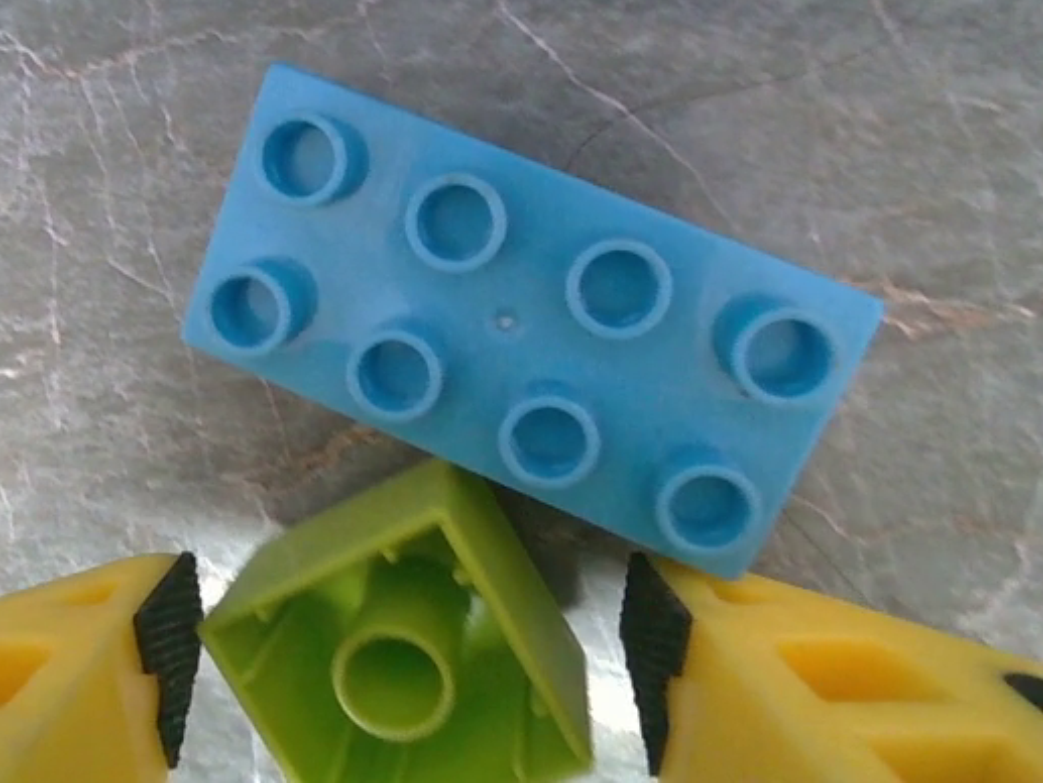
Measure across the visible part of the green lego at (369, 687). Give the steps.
True size: about 3.6 cm
Endpoints: (266, 744), (547, 590)
Apparent size = sqrt((547 - 266)^2 + (744 - 590)^2) = 320 px
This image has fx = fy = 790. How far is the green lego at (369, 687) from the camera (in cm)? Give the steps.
Distance = focal length * true size / apparent size = 790 * 3.6 / 320 = 8.9 cm
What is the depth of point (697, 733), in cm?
7.2
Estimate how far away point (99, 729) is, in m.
0.07
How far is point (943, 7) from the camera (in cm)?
8.4
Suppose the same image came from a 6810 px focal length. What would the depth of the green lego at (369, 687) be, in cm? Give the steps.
Distance = focal length * true size / apparent size = 6810 * 3.6 / 320 = 76.6 cm
